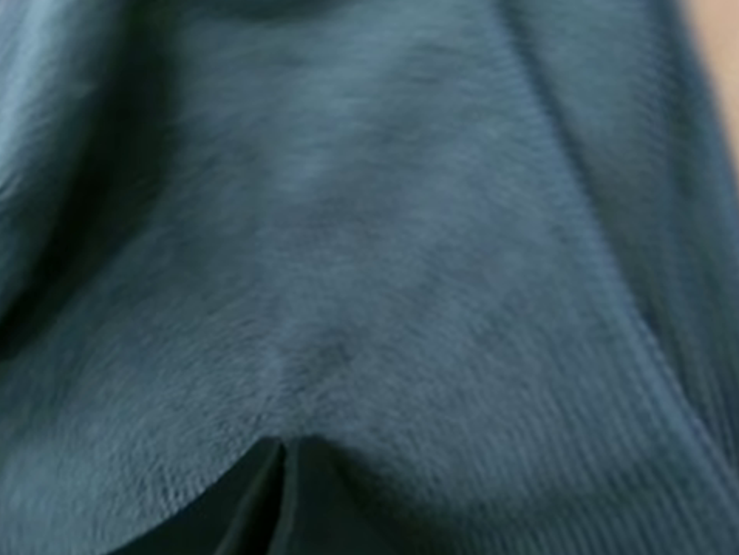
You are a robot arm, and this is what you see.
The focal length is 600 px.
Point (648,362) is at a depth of 99 mm.
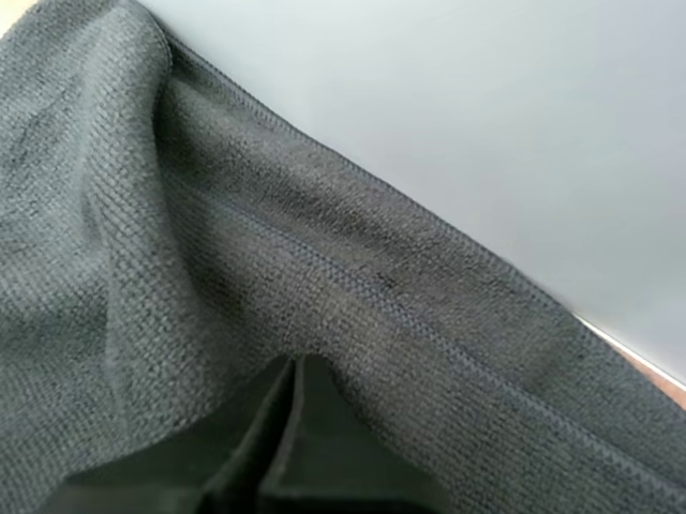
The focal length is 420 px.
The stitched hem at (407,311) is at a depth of 119 mm.
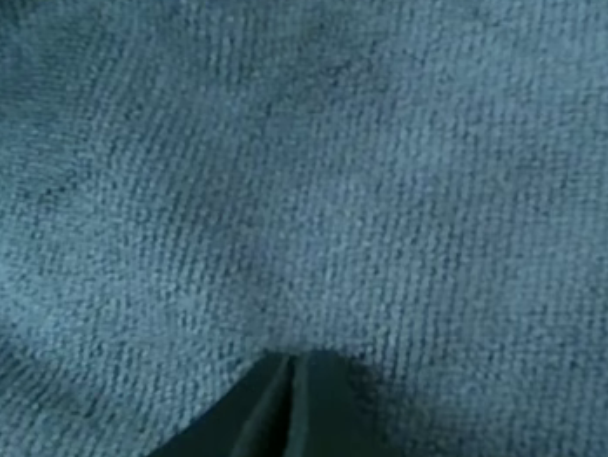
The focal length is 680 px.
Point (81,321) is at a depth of 122 mm.
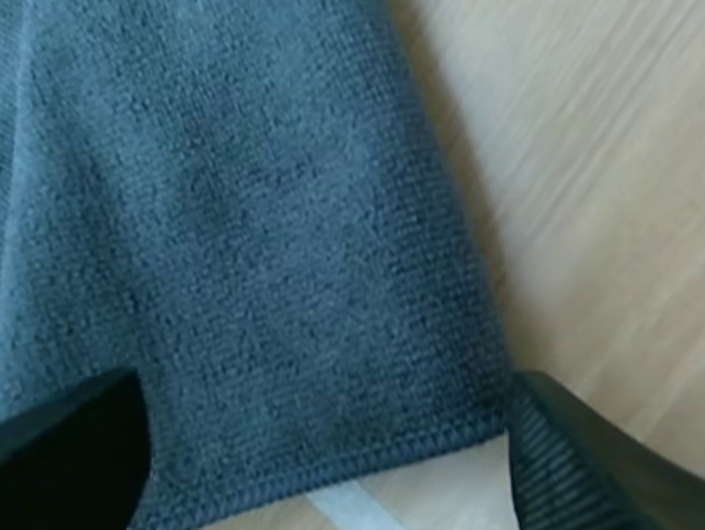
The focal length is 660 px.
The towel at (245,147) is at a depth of 152 mm.
